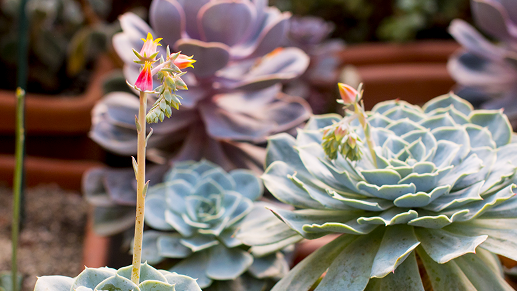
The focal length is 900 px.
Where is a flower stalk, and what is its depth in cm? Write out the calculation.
Position in the image: (155, 114)
Endpoints: (131, 280), (159, 40)
Size in pixels = sqrt((159 - 131)^2 + (280 - 40)^2) = 242 px
Real size ≈ 12.4 cm
Depth = focal length * real size / size in pixels = 900 * 12.4 / 242 = 46.1 cm
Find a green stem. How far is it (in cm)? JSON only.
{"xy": [16, 196], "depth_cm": 59.4}
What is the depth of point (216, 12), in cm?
67.5
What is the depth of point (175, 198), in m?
0.645
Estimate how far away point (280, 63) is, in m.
0.732
